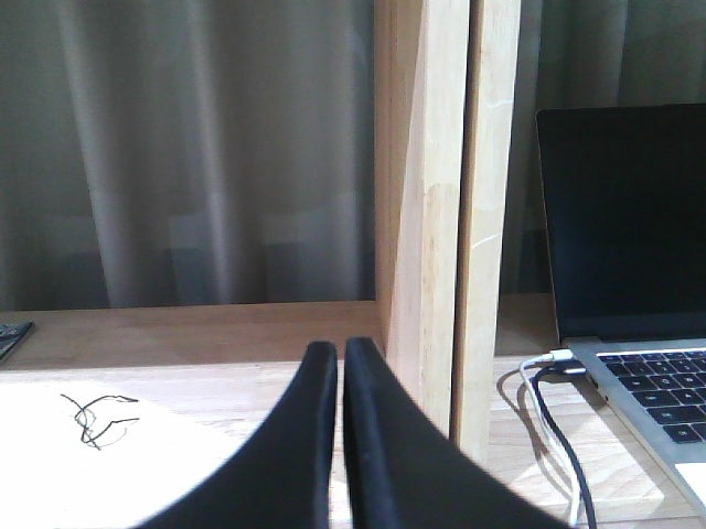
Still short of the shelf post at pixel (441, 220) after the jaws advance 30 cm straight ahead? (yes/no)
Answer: no
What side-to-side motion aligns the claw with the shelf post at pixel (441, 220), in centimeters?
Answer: 5.0 right
